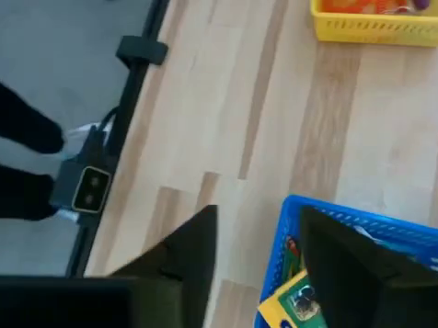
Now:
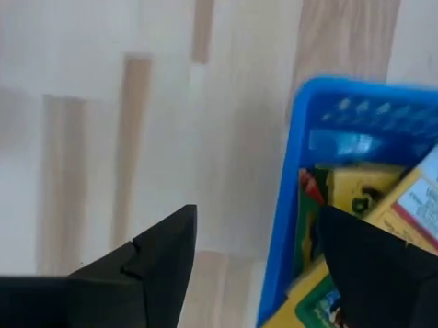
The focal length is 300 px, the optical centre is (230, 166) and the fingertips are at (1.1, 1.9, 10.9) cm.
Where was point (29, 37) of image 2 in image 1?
[160, 157]
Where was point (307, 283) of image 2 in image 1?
[286, 286]
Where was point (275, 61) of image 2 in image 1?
[279, 183]
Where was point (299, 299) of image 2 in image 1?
[280, 293]
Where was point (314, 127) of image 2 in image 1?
[291, 217]
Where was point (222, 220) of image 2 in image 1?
[243, 265]
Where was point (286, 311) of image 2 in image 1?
[272, 299]
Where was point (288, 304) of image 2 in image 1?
[273, 296]
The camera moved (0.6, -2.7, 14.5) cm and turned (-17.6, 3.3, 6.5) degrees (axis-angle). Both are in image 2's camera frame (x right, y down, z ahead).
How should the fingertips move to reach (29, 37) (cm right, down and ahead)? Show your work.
In image 1: (160, 157)
Lens distortion: small
Without the rotation = (160, 157) rotated by (17.6, -3.3, -6.5) degrees = (131, 70)
Parallax in x = 131 - 29 = 102 px
Pixels from centre = 131 - 230 = -99 px
Depth = (focal length * move right - pixels from centre * move ahead) / parallax = (300 * 0.6 - (-99) * 14.5) / 102 = (180 - (-1435.5)) / 102 = 1615.5 / 102 = 15.8 cm
Right of the camera ≈ -10.7 cm
Down from the camera ≈ -6.9 cm
From the fingertips = (right, down, depth) - fingertips = (-10.7, -6.9, 15.8) - (1.1, 1.9, 10.9) = (-11.8, -8.8, 4.9) cm
Between the fingers? no
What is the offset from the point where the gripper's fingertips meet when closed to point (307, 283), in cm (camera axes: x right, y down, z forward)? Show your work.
In image 1: (286, 286)
Lens distortion: small
Without the rotation = (286, 286) rotated by (17.6, -3.3, -6.5) degrees = (272, 182)
Parallax in y = 182 - 283 = -101 px
Pixels from centre = 182 - 166 = 16 px
Depth = (focal length * move down - pixels from centre * move ahead) / parallax = (300 * (-2.7) - 16 * 14.5) / (-101) = (-810 - 232) / (-101) = -1042 / (-101) = 10.3 cm
Right of the camera = (x - centre x) * depth / focal length = (307 - 230) * 10.3 / 300 = 2.6 cm
Down from the camera = (y - centre y) * depth / focal length = (283 - 166) * 10.3 / 300 = 4.0 cm
From the fingertips = (right, down, depth) - fingertips = (2.6, 4.0, 10.3) - (1.1, 1.9, 10.9) = (1.5, 2.1, -0.6) cm
Between the fingers? no
